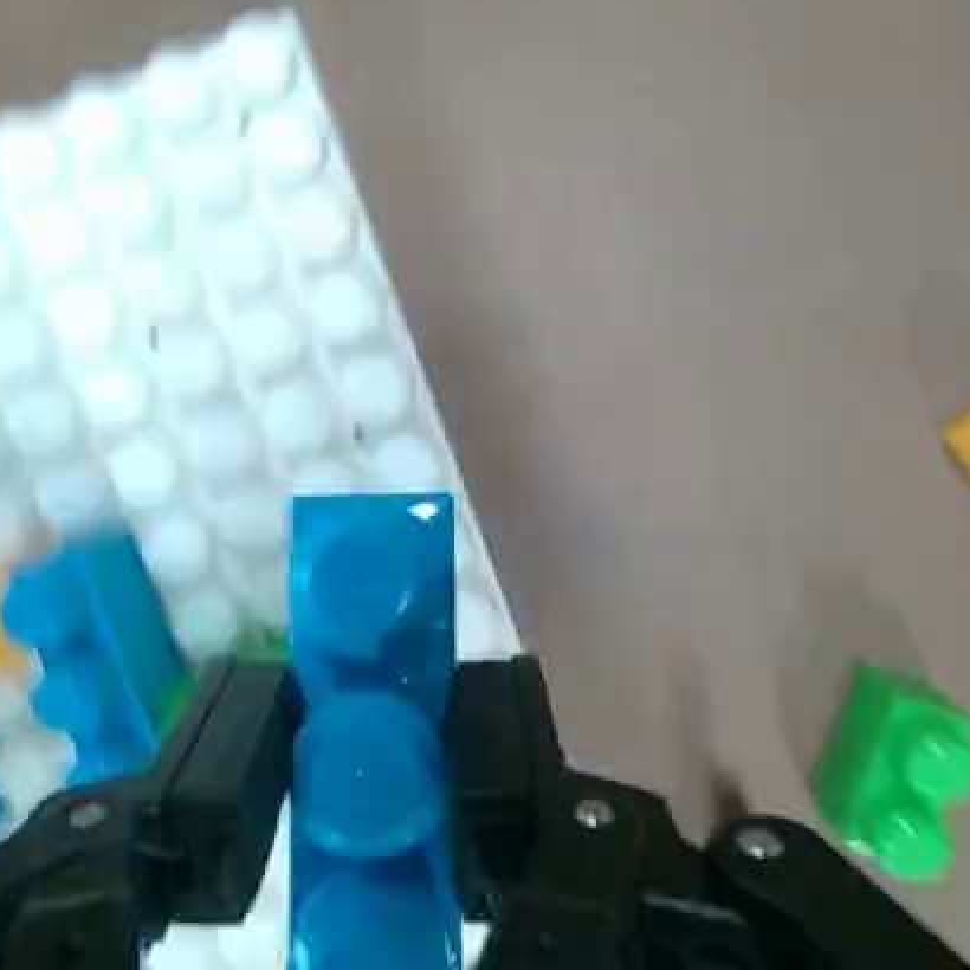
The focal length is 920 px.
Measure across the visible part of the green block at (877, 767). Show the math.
True size ≈ 5.7 cm
Edge pixels: (826, 748), (961, 799)
Apparent size = √((961 - 826)² + (799 - 748)²) = 144 px
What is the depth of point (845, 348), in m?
0.362
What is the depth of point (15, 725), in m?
0.365
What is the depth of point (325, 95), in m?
0.363
